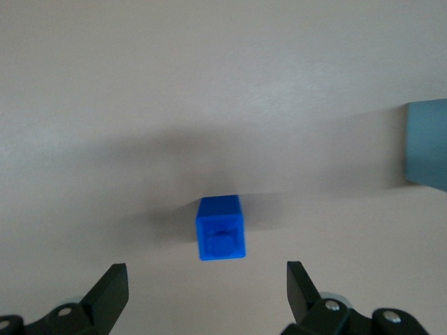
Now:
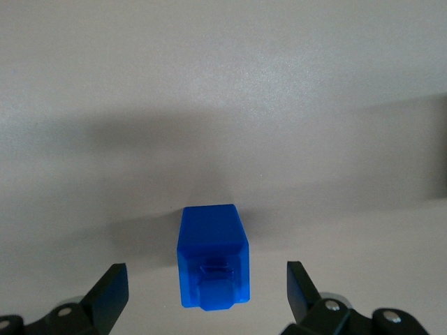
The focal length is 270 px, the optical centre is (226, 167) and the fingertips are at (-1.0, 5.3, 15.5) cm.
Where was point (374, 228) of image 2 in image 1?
[347, 212]
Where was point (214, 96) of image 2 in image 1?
[219, 118]
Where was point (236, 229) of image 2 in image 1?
[236, 208]
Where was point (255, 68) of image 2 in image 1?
[248, 96]
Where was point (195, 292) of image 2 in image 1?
[208, 248]
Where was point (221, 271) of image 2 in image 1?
[224, 233]
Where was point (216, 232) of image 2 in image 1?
[222, 210]
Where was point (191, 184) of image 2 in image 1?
[205, 181]
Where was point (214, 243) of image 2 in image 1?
[220, 215]
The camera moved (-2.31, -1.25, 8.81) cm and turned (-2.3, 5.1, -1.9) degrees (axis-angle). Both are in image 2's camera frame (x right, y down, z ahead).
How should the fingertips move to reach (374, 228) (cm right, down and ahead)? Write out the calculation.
Same point in image 1: (347, 212)
Lens distortion: small
With the camera's turn undone = (347, 212) rotated by (2.3, -5.1, 1.9) degrees = (317, 203)
Disparity in x = 317 - 374 = -57 px
Pixels from centre = 317 - 226 = 91 px
Depth = (focal length * move right - pixels from centre * move ahead) / disparity = (270 * (-2.31) - 91 * 8.81) / (-57) = (-623.7 - 801.71) / (-57) = -1425.41 / (-57) = 25.0 cm
Right of the camera = (x - centre x) * depth / focal length = (374 - 226) * 25.0 / 270 = 13.7 cm
Down from the camera = (y - centre y) * depth / focal length = (228 - 167) * 25.0 / 270 = 5.6 cm
From the fingertips = (right, down, depth) - fingertips = (13.7, 5.6, 25.0) - (-1.0, 5.3, 15.5) = (14.7, 0.3, 9.5) cm
Between the fingers? no
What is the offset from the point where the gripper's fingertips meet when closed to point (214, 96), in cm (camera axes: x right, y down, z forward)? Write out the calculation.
Same point in image 1: (219, 118)
Lens distortion: small
With the camera's turn undone = (219, 118) rotated by (2.3, -5.1, 1.9) degrees = (197, 106)
Disparity in x = 197 - 214 = -17 px
Pixels from centre = 197 - 226 = -29 px
Depth = (focal length * move right - pixels from centre * move ahead) / disparity = (270 * (-2.31) - (-29) * 8.81) / (-17) = (-623.7 - (-255.49)) / (-17) = -368.21 / (-17) = 21.7 cm
Right of the camera = (x - centre x) * depth / focal length = (214 - 226) * 21.7 / 270 = -1.0 cm
Down from the camera = (y - centre y) * depth / focal length = (96 - 167) * 21.7 / 270 = -5.7 cm
From the fingertips = (right, down, depth) - fingertips = (-1.0, -5.7, 21.7) - (-1.0, 5.3, 15.5) = (0.0, -11.0, 6.2) cm
Between the fingers? no
